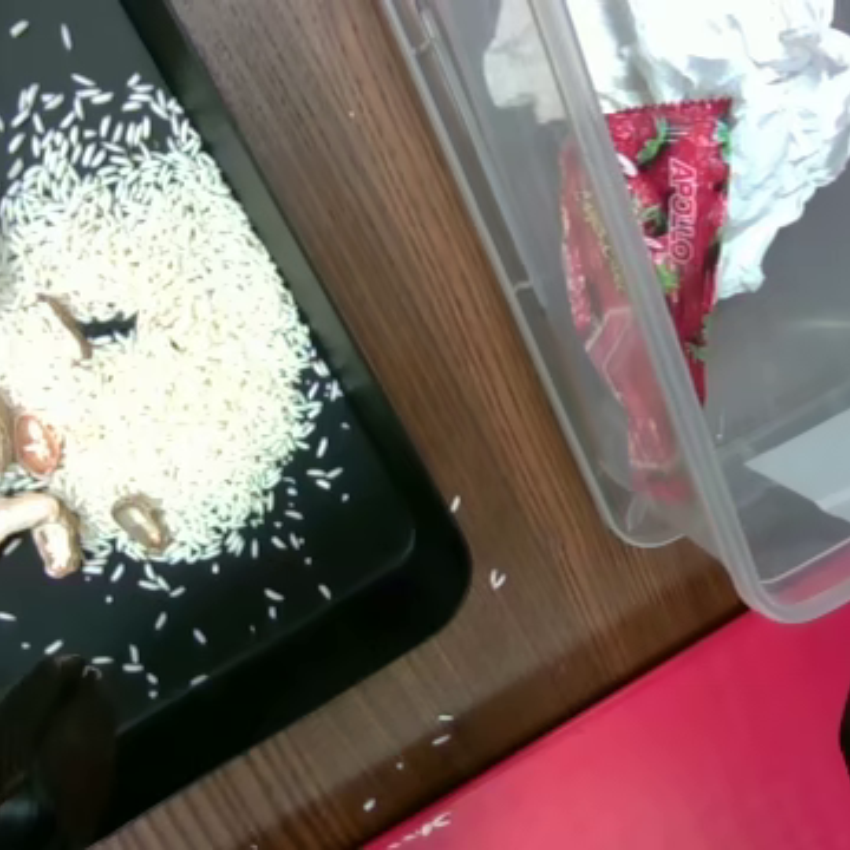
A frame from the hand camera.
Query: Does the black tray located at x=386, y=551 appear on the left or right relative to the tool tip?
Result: Left.
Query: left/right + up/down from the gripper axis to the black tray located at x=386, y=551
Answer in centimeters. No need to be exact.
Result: Left by 3 centimeters and down by 9 centimeters.
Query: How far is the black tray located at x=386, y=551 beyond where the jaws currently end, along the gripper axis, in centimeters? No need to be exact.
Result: Around 16 centimeters.
